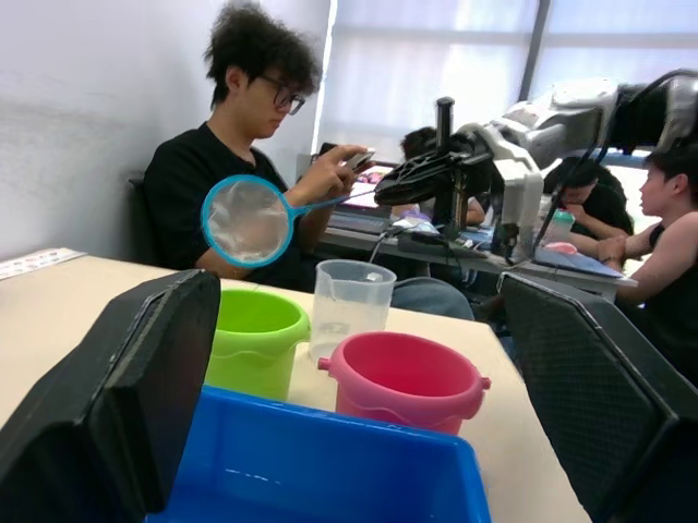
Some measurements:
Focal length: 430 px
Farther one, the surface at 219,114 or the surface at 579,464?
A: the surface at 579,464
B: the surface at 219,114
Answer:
B
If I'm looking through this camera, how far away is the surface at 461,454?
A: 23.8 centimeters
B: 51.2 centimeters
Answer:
A
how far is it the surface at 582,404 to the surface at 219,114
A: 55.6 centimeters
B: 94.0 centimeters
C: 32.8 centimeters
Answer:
B
